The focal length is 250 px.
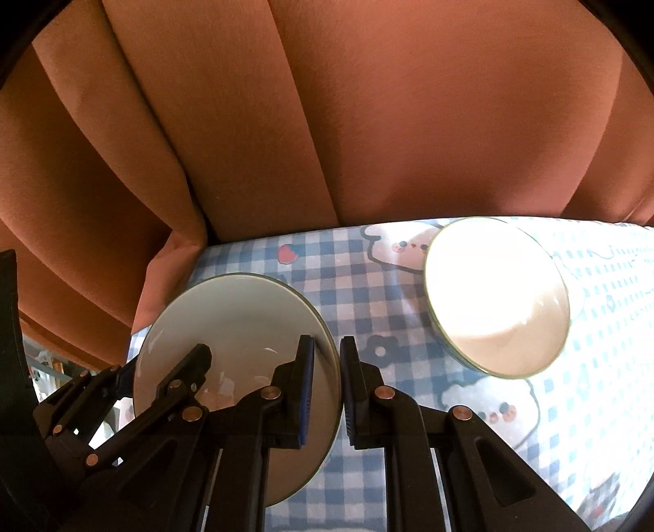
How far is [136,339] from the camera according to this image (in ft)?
0.746

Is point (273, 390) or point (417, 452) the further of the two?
point (273, 390)

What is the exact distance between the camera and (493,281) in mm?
184

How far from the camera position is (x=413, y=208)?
270 millimetres

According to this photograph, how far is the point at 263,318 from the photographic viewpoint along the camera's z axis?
0.141 meters

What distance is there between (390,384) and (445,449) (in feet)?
0.410

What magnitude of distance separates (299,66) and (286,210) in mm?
147

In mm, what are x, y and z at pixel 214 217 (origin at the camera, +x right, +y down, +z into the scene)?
(-115, -66, 238)

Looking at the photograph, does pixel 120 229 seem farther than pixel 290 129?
Yes

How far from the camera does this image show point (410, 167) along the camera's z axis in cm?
21.9

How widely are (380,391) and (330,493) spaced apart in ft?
0.451

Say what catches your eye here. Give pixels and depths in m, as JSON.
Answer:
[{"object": "rust-brown curtain", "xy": [327, 123], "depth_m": 0.175}, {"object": "white bowl", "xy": [499, 299], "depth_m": 0.179}]

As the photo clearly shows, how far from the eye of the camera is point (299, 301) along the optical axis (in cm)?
12.3

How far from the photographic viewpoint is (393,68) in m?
0.130

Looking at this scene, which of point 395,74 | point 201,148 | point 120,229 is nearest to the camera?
point 395,74

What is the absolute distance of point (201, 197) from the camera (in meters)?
0.209

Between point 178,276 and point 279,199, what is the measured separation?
134 mm

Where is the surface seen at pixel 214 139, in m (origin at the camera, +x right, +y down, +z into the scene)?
(-0.085, -0.109, 0.159)
